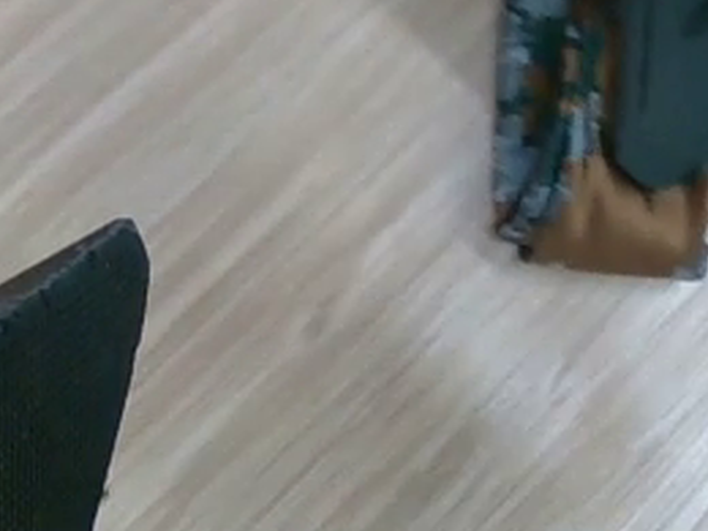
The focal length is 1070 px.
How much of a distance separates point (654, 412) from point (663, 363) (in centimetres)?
1.0

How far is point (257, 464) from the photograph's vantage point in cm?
23.1

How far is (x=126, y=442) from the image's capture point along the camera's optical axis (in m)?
0.23

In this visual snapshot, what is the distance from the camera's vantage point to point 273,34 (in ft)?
0.77

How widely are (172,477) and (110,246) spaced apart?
0.325ft

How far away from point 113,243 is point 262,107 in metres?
0.10

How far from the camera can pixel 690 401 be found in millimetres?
228

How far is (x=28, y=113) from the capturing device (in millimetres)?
237

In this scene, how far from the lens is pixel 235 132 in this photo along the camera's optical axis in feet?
0.77

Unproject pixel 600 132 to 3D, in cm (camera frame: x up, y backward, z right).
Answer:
(2.6, -20.5, 4.8)

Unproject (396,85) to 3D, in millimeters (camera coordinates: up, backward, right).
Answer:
(40, -234, 9)

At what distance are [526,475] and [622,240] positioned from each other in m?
0.05

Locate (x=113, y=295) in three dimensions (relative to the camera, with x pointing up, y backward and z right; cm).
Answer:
(-0.3, -14.4, -3.0)

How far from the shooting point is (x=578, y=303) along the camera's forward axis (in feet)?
0.76

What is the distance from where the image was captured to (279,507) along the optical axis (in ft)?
0.76

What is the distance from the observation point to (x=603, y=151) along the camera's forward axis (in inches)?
8.12
